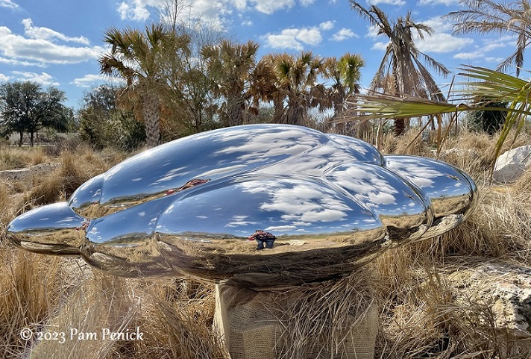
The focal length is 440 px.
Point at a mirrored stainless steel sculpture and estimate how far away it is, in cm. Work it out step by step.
Pixel: (242, 199)
Edge pixels: (7, 229), (473, 192)
Size in the image = √((473 - 7)² + (229 - 192)²) = 467 px
Actual size ≈ 189.5 cm
Depth = focal length × actual size / size in the image = 440 × 189.5 / 467 = 178.5 cm
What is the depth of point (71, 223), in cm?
184.9
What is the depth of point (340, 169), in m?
1.87
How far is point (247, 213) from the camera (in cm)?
162.3
